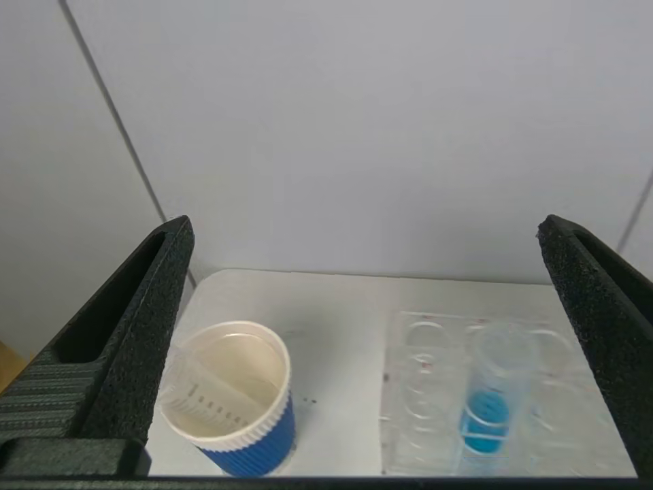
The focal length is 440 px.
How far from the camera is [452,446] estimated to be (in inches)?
12.95

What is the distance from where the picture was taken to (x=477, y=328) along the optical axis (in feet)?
1.24

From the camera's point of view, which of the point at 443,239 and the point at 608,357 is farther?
the point at 443,239

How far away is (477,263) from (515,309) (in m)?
0.05

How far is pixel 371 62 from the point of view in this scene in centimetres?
29.0

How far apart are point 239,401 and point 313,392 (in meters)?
0.09

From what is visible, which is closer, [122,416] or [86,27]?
[122,416]

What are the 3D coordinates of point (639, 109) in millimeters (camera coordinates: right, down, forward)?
(205, -88, 282)

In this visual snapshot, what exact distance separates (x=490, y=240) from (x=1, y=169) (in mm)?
464

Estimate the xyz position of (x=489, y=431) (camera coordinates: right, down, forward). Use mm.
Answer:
(101, 115, 269)

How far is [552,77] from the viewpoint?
0.909 ft

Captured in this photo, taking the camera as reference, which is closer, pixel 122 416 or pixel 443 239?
pixel 122 416

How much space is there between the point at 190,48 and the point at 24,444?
294 millimetres

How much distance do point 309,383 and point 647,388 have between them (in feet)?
1.05

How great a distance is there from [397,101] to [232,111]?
0.406 feet

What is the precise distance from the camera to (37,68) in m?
0.33

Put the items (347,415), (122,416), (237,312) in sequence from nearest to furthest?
1. (122,416)
2. (347,415)
3. (237,312)

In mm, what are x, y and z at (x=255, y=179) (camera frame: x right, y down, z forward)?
(-61, -56, 378)

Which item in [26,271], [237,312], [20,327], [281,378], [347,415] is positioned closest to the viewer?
[281,378]

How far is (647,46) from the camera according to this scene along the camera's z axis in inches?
10.04

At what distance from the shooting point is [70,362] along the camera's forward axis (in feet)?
0.25

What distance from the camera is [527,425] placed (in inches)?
13.33

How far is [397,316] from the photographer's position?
401mm
